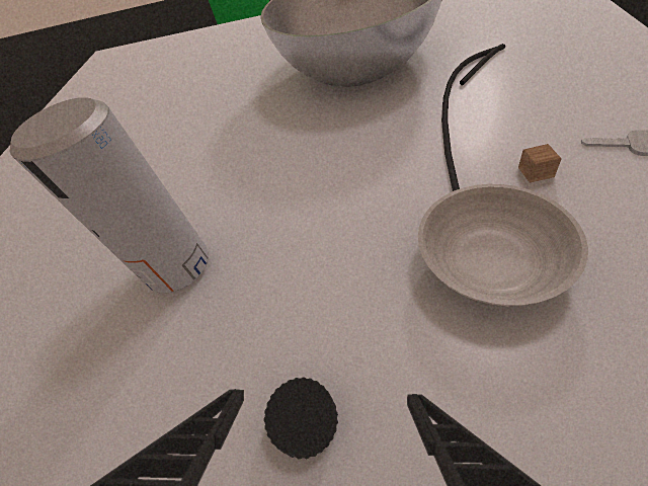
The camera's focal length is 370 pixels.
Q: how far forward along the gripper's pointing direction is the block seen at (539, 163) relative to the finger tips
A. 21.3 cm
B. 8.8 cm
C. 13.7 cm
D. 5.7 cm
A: C. 13.7 cm
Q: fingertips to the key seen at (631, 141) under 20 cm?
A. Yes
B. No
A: B. No
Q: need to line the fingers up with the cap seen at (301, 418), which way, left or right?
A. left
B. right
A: A. left
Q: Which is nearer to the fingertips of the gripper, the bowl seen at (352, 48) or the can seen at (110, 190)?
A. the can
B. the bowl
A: A. the can
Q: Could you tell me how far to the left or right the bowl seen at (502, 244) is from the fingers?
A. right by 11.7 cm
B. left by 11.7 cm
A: A. right by 11.7 cm
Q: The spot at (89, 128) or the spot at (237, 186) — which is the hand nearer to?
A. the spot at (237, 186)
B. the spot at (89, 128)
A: B. the spot at (89, 128)
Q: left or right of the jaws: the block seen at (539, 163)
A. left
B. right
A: B. right
